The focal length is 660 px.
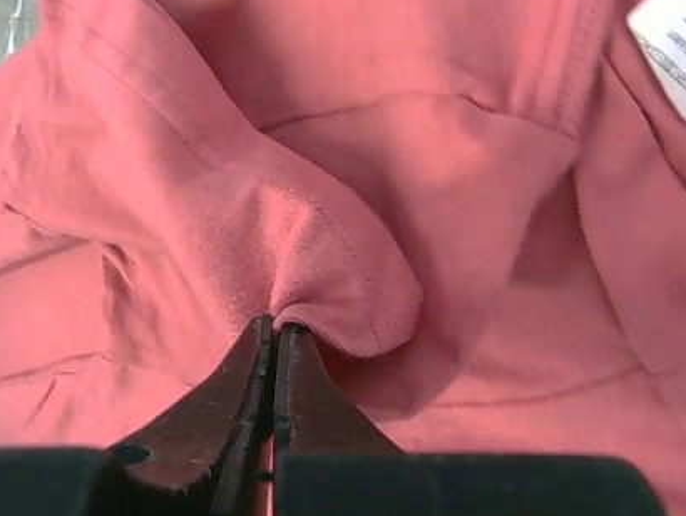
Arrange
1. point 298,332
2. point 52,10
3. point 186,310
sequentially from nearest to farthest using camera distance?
point 298,332, point 52,10, point 186,310

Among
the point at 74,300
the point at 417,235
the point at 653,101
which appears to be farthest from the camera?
the point at 74,300

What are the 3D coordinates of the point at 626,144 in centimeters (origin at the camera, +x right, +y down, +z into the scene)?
(6.7, -2.7, 15.9)

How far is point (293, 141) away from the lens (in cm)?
20.4

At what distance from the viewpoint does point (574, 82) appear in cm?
15.5

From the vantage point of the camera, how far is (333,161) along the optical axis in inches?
7.68

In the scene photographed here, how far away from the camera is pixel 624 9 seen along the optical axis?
6.07 inches

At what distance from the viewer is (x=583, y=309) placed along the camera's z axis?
172mm

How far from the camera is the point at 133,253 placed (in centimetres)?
25.4

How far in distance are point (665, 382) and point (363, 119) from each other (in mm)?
104

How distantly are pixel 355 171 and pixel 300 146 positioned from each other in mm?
23

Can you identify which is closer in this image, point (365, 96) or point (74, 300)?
point (365, 96)

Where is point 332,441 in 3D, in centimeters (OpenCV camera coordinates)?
(-0.1, 2.2, 8.0)

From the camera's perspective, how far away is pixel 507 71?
0.535ft

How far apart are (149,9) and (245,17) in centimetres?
2.9

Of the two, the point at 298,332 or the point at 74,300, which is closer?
the point at 298,332

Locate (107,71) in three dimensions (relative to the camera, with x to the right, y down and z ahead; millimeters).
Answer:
(-71, -57, 194)

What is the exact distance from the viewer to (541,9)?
156mm

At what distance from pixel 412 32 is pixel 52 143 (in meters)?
0.13

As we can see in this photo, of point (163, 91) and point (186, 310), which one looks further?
point (186, 310)

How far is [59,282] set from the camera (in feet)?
0.95

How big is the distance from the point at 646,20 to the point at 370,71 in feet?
0.23

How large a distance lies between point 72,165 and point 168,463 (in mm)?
181
